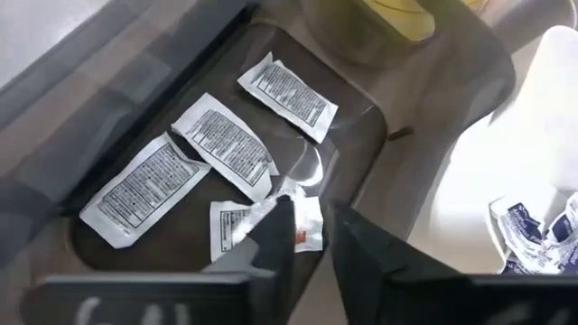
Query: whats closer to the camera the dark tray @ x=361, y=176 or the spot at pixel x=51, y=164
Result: The spot at pixel x=51, y=164.
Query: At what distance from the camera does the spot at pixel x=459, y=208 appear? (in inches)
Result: Roughly 8.0 in.
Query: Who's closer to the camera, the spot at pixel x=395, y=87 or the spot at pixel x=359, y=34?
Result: The spot at pixel x=359, y=34.
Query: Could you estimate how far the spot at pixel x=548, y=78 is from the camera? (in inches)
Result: Roughly 6.9 in.
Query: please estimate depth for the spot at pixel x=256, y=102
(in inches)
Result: Roughly 6.7 in.
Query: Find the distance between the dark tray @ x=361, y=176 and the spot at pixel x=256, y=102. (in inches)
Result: Roughly 3.2 in.
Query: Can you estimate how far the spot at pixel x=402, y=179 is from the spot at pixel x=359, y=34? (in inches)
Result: Roughly 3.8 in.
